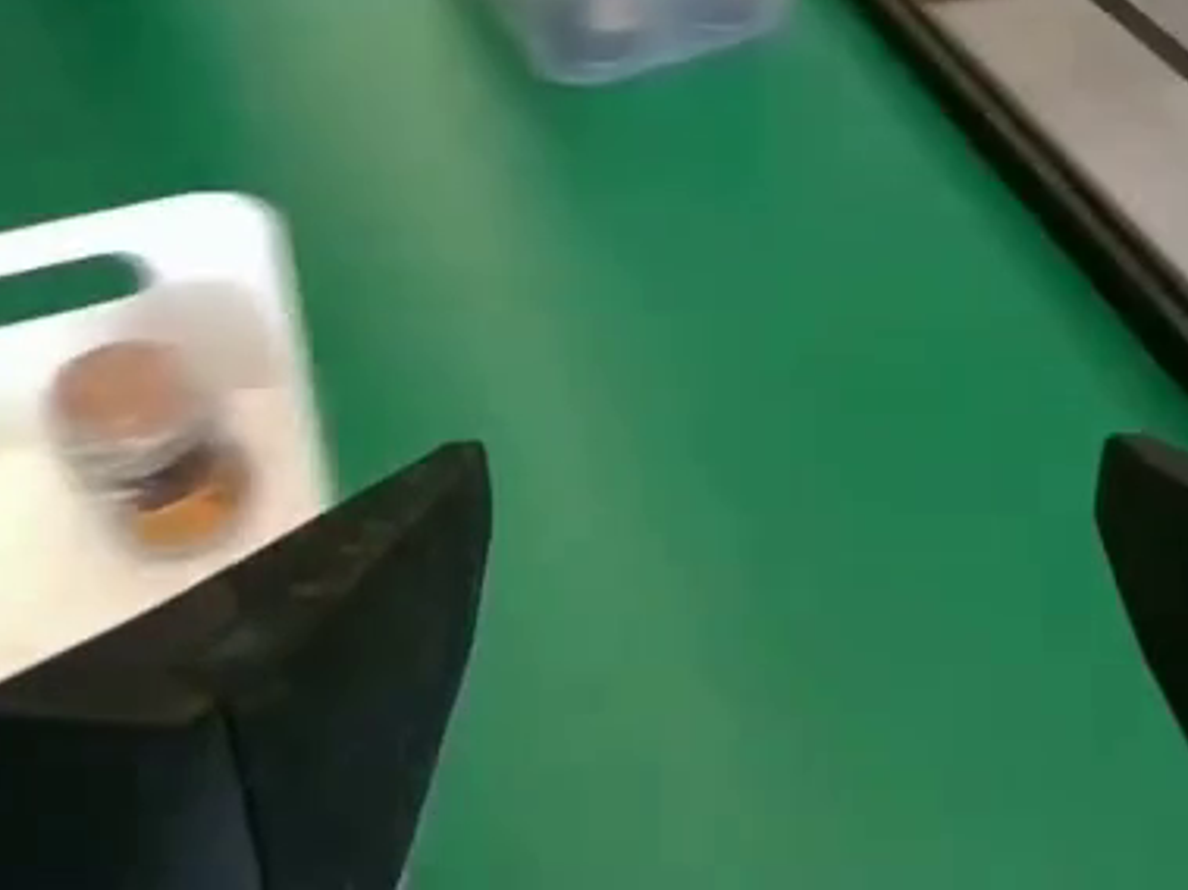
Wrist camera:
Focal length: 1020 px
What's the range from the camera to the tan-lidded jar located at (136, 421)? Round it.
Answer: Approximately 26cm.
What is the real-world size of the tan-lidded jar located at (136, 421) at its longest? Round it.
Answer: Approximately 6cm.
